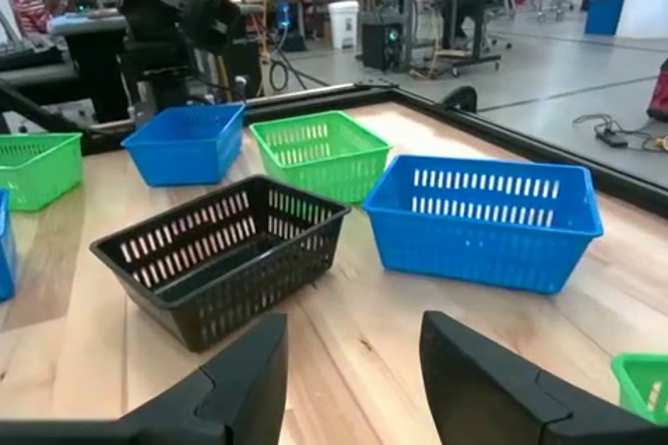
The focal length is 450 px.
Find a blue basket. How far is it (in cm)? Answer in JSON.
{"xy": [445, 202], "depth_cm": 40.9}
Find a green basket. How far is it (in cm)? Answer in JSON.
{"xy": [330, 139], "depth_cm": 55.3}
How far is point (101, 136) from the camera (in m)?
0.669
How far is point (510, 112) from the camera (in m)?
3.028
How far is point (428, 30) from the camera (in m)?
3.924
